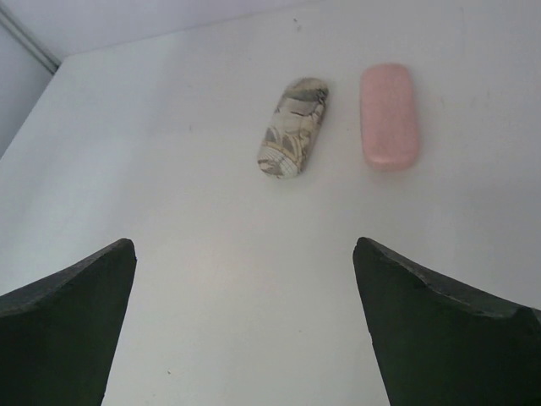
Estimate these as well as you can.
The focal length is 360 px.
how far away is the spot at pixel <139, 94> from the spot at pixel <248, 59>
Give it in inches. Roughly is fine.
9
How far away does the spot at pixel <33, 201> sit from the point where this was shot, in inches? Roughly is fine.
25
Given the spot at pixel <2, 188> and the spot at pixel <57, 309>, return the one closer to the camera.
spot at pixel <57, 309>
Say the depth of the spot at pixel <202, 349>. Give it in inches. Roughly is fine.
15
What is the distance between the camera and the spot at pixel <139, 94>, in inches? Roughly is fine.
27
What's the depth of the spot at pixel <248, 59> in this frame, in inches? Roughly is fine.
24
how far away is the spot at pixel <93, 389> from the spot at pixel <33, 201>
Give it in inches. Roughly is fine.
25
